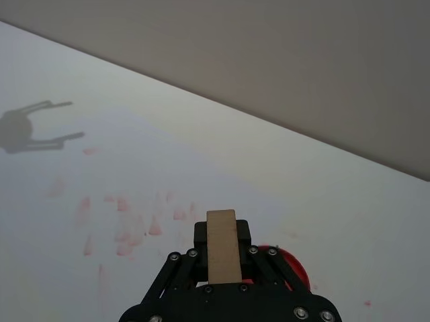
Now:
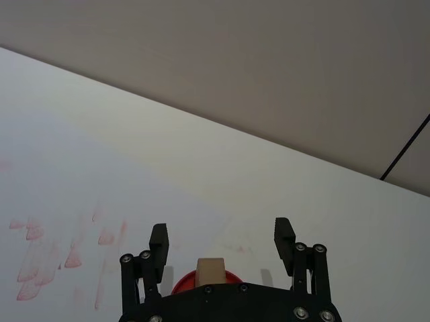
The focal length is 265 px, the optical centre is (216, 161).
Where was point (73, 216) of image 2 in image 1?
[152, 195]
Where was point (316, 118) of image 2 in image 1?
[369, 121]
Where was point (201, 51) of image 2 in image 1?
[260, 57]
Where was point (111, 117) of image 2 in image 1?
[178, 114]
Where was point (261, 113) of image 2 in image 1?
[314, 114]
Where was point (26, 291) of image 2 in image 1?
[122, 249]
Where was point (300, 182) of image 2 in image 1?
[351, 180]
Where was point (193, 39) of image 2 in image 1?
[254, 46]
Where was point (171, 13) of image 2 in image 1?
[236, 22]
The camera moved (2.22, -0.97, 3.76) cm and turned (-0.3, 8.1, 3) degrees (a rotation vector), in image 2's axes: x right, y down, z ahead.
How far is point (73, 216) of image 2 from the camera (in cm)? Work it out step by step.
In image 1: (152, 195)
Lens distortion: small
With the camera's turn undone = (152, 195) rotated by (0.3, -8.1, -3) degrees = (113, 200)
Parallax in x = 113 - 73 = 40 px
Pixels from centre = 113 - 216 = -103 px
Depth = (focal length * move right - pixels from centre * move ahead) / parallax = (265 * 2.22 - (-103) * 3.76) / 40 = (588.3 - (-387.28)) / 40 = 975.58 / 40 = 24.4 cm
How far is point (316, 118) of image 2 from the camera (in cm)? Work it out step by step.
In image 1: (369, 121)
Lens distortion: small
With the camera's turn undone = (369, 121) rotated by (0.3, -8.1, -3) degrees = (321, 116)
Parallax in x = 321 - 316 = 5 px, too small to triangulate
Depth by eye ~ 33.4 cm
